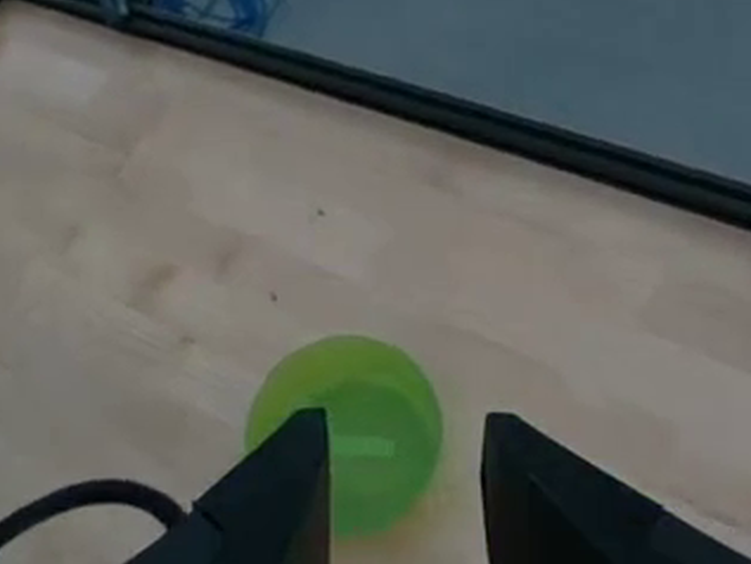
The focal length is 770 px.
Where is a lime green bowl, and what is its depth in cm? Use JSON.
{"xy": [349, 375], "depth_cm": 50.3}
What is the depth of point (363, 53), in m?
1.494
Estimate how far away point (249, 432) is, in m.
0.487
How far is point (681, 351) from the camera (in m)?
0.459
